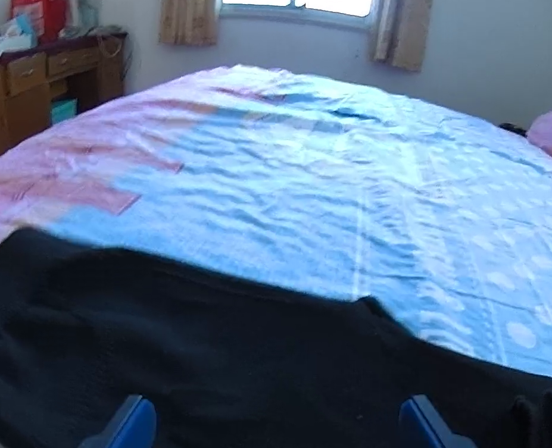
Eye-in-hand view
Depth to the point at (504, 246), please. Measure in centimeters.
approx. 37.6 centimeters
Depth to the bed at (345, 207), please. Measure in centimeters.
approx. 38.8 centimeters
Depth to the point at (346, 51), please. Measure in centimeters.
approx. 211.3 centimeters
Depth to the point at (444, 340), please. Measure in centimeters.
approx. 22.9 centimeters
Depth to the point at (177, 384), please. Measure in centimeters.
approx. 15.6 centimeters
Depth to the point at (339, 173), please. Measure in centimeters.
approx. 47.5 centimeters
